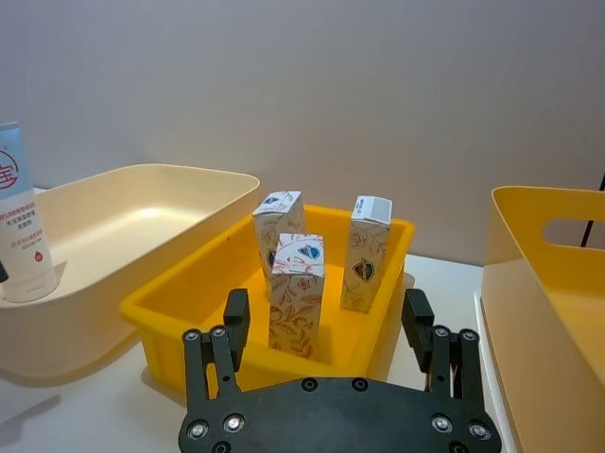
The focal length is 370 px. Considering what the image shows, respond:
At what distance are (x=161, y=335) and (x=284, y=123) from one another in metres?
0.326

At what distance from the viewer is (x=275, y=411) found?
0.112 metres

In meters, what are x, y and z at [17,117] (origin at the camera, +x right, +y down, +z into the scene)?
(-0.548, -0.209, 0.703)

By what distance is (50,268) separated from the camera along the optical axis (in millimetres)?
399

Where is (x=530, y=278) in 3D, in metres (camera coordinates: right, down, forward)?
(0.135, 0.031, 0.220)

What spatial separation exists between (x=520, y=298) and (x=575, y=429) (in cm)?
9.3

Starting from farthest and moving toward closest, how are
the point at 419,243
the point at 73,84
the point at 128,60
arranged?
the point at 73,84 > the point at 128,60 > the point at 419,243

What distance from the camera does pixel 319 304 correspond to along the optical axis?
0.820ft

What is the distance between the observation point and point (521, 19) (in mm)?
348

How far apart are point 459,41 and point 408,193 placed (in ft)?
0.563

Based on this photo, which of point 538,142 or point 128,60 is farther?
point 128,60

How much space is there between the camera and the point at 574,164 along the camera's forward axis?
1.236ft

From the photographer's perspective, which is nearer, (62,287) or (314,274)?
(314,274)

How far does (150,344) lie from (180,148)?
14.77 inches

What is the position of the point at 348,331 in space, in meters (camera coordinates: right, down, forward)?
(0.040, 0.096, 0.339)

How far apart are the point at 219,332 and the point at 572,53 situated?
401 millimetres

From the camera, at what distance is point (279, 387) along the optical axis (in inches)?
4.70

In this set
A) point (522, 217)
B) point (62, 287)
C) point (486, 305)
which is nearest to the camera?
point (486, 305)

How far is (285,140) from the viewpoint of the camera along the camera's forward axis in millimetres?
494

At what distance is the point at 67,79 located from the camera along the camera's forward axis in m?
0.607

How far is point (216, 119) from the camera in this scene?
0.523 meters

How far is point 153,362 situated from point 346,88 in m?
0.349

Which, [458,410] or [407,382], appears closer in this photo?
[458,410]
